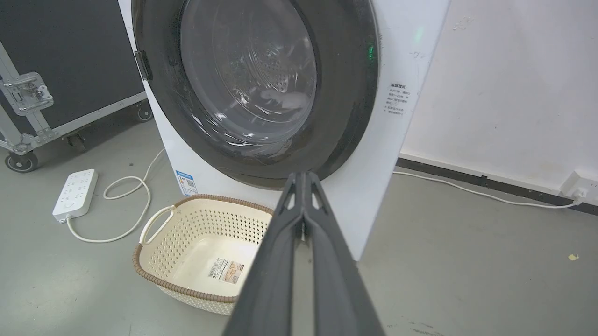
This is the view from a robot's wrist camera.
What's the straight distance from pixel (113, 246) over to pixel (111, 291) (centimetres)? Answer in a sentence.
I'd say 14.5 centimeters.
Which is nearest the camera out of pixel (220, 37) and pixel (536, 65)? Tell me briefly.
Looks like pixel (220, 37).
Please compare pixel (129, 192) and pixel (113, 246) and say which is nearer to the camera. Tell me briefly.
Going with pixel (113, 246).
